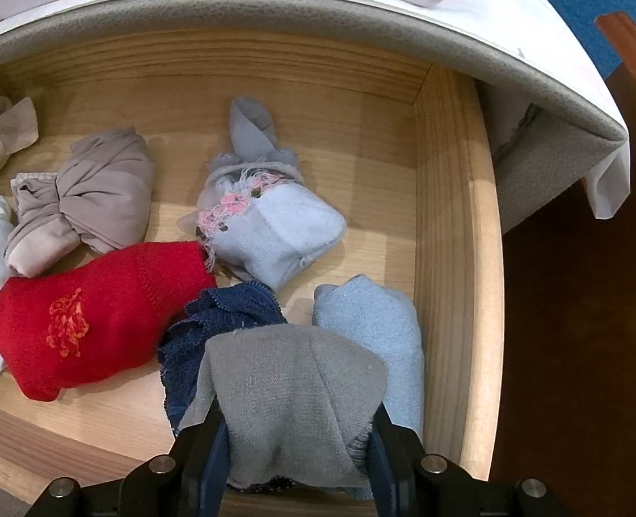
Estimate how far the spot at pixel [101, 317] lies from the wooden drawer at [458, 264] in the physical scene. Roughly is fine. 0.16 m
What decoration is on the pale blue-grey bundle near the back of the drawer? Pink embroidered flowers
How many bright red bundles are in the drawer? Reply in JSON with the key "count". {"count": 1}
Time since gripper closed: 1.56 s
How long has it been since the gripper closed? It has been 1.56 s since the gripper closed.
Camera-to-wooden drawer at [458, 264] range? Roughly is fine. 0.15 m
Tell me the distance between the spot at pixel [78, 467] and the spot at pixel [542, 392]. Roughly is fine. 0.33 m
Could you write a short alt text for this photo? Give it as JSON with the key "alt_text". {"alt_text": "A black gripper holding a grey piece of fabric over an open wooden drawer of bundled cloth items."}
